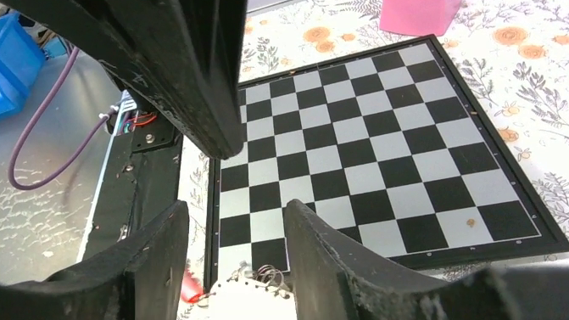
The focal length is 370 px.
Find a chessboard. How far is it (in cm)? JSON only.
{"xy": [376, 144], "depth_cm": 40.8}
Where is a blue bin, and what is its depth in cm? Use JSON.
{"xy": [13, 61], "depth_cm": 75.1}
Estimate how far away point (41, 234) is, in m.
0.51
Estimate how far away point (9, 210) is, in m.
0.56
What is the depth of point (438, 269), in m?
0.33
